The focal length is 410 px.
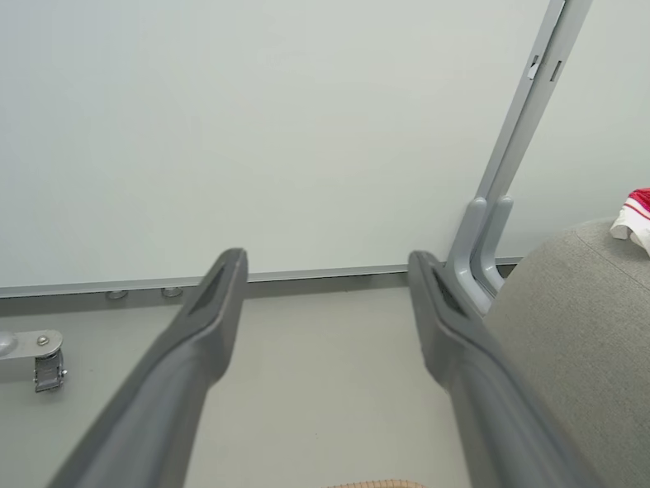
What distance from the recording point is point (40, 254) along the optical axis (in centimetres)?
58.2

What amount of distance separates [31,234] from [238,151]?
1.054 ft

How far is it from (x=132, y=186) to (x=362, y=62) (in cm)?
37.4

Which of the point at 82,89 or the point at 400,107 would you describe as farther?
the point at 400,107

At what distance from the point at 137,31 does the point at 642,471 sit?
0.740m

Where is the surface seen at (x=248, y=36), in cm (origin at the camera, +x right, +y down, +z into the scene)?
(-9.7, -26.5, 50.6)

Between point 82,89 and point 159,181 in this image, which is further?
point 159,181

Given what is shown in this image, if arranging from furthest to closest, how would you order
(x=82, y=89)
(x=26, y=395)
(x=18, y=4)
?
(x=26, y=395) > (x=82, y=89) > (x=18, y=4)

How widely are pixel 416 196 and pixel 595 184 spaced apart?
0.442 meters

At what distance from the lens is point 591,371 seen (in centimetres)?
46.1

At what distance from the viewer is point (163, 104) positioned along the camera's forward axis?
20.47 inches

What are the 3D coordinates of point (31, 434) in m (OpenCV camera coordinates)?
(-0.385, 0.251, 0.505)

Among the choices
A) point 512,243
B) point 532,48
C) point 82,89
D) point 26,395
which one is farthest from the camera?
point 512,243

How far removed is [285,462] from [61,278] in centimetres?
44.1

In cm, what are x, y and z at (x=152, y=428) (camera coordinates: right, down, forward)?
(-2.7, 2.9, 6.3)

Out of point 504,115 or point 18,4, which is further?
point 504,115

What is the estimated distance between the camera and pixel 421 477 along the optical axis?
0.550 m

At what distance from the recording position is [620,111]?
2.547 ft

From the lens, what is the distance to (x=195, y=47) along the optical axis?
49.4cm

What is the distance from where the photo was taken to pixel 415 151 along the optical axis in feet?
2.242

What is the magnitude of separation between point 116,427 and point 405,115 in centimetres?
64.3

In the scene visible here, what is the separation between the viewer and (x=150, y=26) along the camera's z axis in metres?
0.466

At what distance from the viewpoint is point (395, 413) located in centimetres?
62.8
